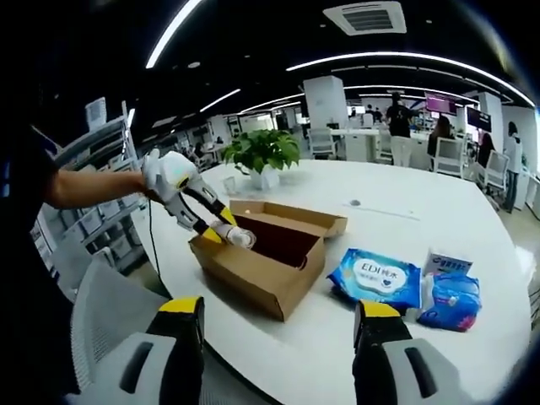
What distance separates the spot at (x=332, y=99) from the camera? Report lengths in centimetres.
It's 447.1 cm away.
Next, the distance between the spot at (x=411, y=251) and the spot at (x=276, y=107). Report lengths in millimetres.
I get 6341 mm.
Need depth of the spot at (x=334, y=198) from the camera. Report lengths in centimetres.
The camera is 66.3 cm from the spot at (x=334, y=198).
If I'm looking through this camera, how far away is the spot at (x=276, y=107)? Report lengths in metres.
5.364 m from the camera.
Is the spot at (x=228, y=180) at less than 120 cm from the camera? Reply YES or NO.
YES.
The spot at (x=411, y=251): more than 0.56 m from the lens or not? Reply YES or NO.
NO.
